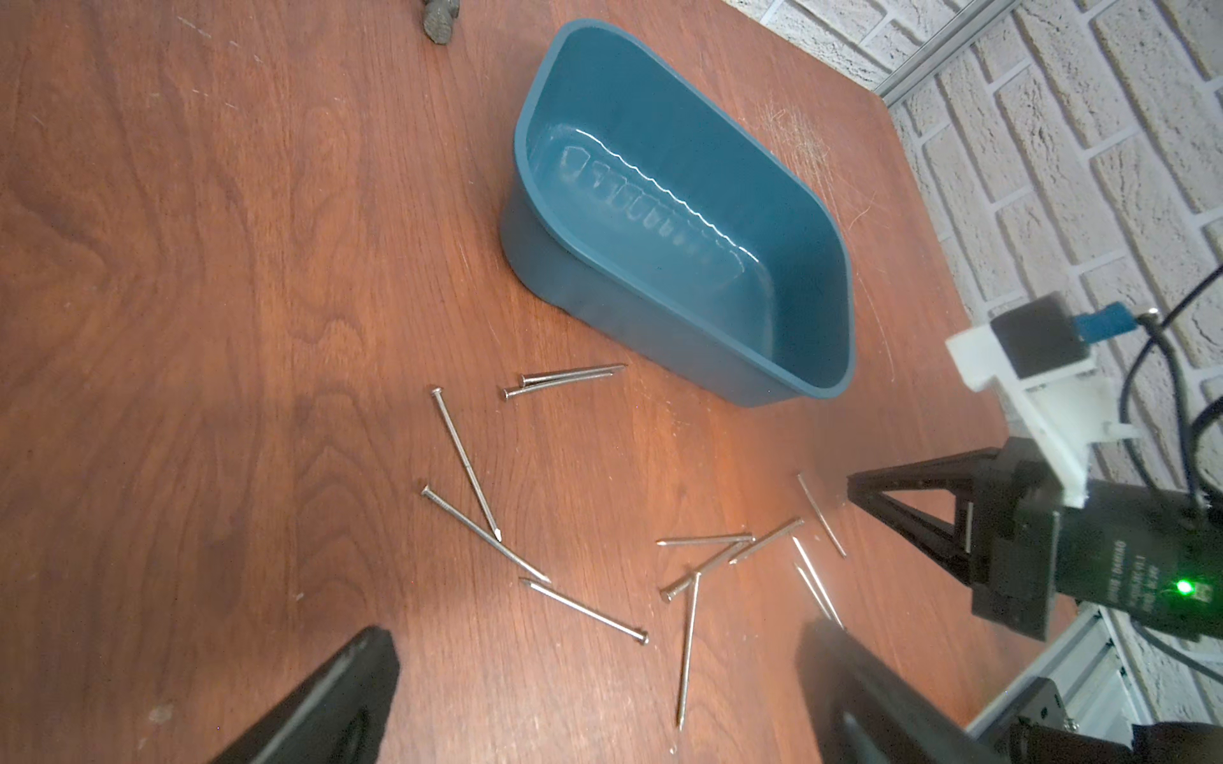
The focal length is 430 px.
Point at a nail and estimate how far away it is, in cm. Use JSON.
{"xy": [435, 391], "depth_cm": 20.9}
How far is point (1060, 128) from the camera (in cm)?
56.1
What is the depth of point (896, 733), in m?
0.065
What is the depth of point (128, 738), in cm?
13.5
